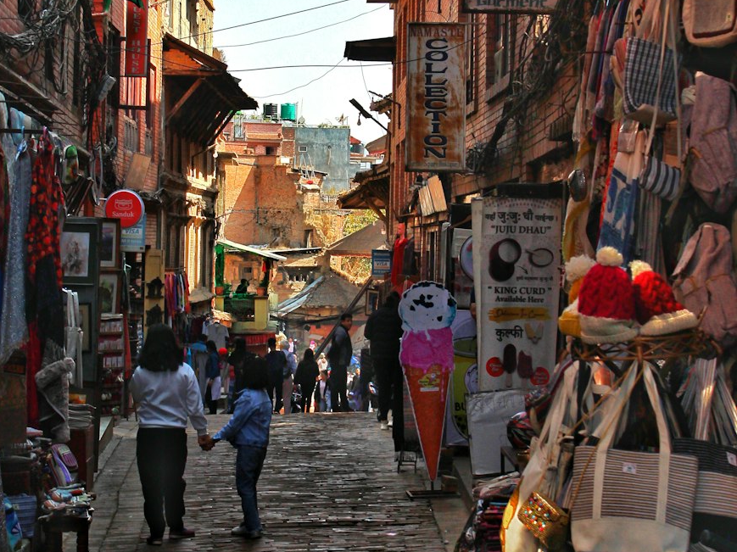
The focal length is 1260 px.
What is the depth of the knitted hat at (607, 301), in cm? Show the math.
Edge pixels: (602, 248), (614, 343)
Real span ≈ 37.2 cm
Apparent span = √((614 − 602)² + (343 − 248)²) = 96 px
Depth = focal length × real span / apparent span = 1260 × 37.2 / 96 = 488.2 cm
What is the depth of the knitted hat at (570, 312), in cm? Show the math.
Edge pixels: (581, 254), (566, 336)
Real span ≈ 36.3 cm
Apparent span = √((581 − 566)² + (336 − 254)²) = 83 px
Depth = focal length × real span / apparent span = 1260 × 36.3 / 83 = 551.1 cm
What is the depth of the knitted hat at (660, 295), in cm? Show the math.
Edge pixels: (646, 263), (647, 336)
Real span ≈ 28.6 cm
Apparent span = √((647 − 646)² + (336 − 263)²) = 73 px
Depth = focal length × real span / apparent span = 1260 × 28.6 / 73 = 493.6 cm
